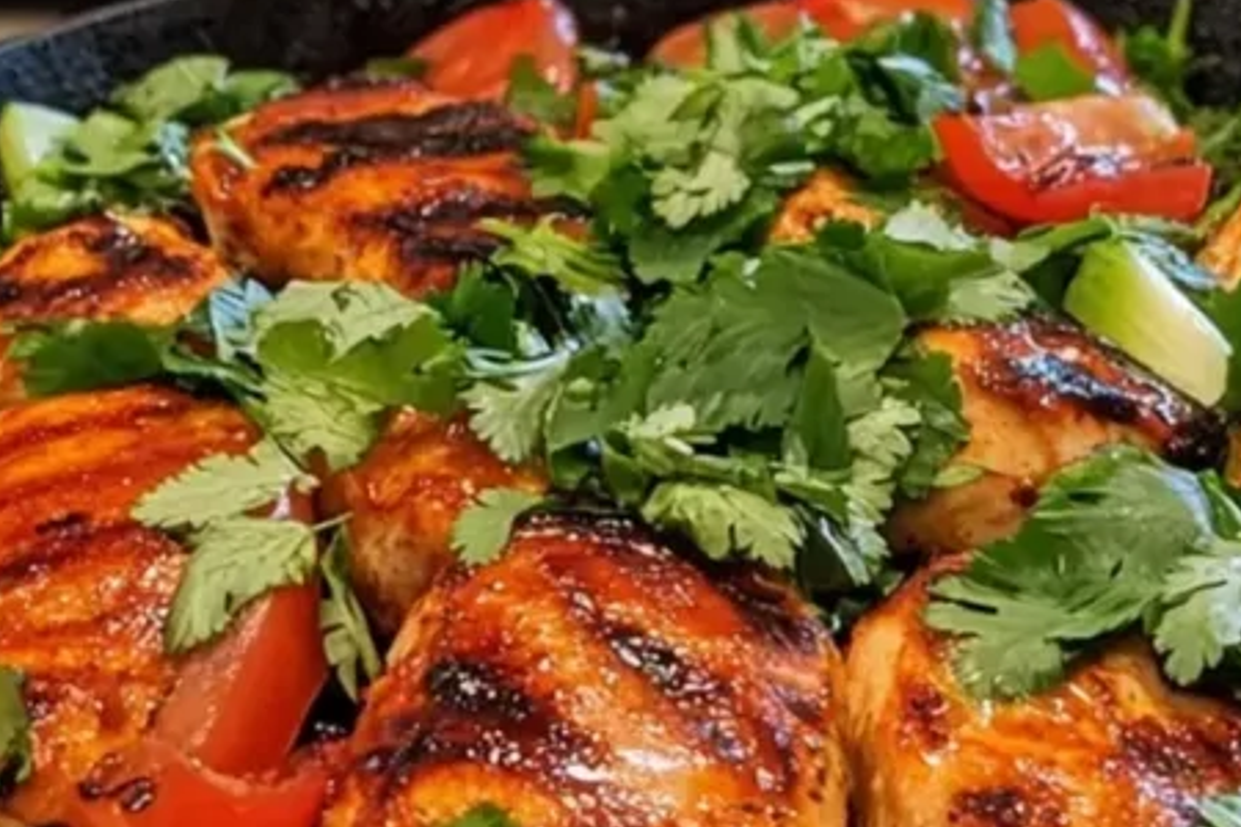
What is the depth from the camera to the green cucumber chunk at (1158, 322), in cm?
52.9
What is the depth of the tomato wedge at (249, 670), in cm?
47.4
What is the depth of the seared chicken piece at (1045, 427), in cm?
50.1
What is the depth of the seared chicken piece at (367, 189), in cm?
57.0
